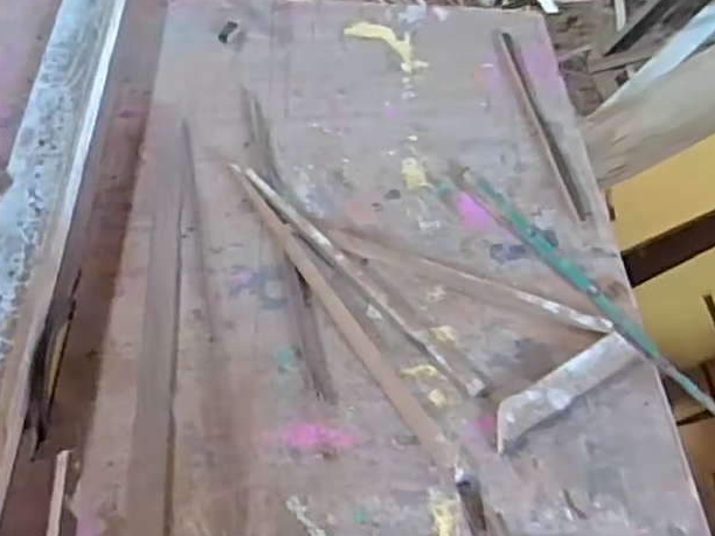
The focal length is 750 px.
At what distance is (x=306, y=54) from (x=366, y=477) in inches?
27.28

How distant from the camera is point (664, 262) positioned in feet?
5.985

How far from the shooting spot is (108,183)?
3.037 feet

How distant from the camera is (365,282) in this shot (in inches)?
34.42

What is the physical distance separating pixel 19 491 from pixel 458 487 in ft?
1.388

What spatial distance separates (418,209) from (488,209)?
9.2 cm

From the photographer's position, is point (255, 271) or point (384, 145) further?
point (384, 145)

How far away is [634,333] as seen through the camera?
2.869 feet

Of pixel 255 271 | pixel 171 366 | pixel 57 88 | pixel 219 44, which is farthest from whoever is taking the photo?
pixel 219 44

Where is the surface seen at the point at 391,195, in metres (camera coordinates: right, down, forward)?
(0.045, -0.097, 0.997)

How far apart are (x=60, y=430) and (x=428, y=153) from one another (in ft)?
1.982

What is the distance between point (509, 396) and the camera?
0.798 m

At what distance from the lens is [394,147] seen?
105.8 cm

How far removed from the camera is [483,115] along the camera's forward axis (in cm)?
110.0

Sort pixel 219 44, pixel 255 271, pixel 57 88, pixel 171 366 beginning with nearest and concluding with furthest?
pixel 171 366, pixel 255 271, pixel 57 88, pixel 219 44

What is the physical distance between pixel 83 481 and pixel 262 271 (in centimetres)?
30.7

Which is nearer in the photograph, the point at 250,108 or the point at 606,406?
the point at 606,406

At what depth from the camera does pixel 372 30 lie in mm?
1215

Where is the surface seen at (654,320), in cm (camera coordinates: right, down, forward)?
(64.2, 11.4, 166.1)

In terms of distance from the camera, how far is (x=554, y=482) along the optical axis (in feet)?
2.492

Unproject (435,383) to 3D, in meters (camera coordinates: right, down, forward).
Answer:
(0.083, 0.125, 0.811)

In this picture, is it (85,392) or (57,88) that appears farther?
(57,88)

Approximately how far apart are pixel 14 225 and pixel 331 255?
14.79 inches
